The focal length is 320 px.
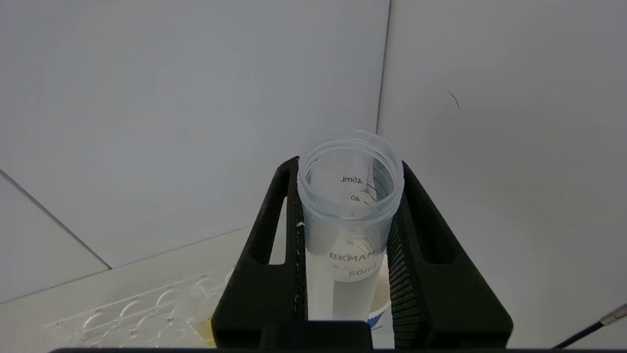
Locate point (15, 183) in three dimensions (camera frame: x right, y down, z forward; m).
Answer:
(-0.295, 0.002, 0.311)

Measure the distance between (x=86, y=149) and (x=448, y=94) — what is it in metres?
0.346

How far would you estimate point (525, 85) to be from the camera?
201mm

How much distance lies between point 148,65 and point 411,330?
0.294 m

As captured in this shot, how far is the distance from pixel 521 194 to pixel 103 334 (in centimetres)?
46.1

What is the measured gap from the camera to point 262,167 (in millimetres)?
410

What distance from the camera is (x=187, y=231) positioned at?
1.451 feet

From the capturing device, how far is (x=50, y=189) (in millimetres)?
327

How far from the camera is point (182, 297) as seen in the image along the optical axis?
0.399 m

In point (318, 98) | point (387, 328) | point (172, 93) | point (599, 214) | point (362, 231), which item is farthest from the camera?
point (387, 328)

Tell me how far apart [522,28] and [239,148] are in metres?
0.289

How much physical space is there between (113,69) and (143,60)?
1.02 inches

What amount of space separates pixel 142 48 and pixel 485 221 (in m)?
0.330

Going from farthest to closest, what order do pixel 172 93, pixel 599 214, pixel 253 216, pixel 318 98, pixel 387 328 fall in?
pixel 253 216, pixel 387 328, pixel 318 98, pixel 172 93, pixel 599 214

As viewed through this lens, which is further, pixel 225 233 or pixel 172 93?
pixel 225 233

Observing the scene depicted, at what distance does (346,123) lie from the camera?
16.02 inches

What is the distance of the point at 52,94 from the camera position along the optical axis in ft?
0.884

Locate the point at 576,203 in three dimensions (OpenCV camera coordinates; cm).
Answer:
(15.7, 1.4, 19.1)

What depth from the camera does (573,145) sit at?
18.2cm

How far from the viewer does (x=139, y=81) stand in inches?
11.29

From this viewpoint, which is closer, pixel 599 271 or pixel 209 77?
pixel 599 271

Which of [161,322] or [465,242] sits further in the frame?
[161,322]

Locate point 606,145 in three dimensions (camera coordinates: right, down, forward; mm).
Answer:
(153, -19, 167)
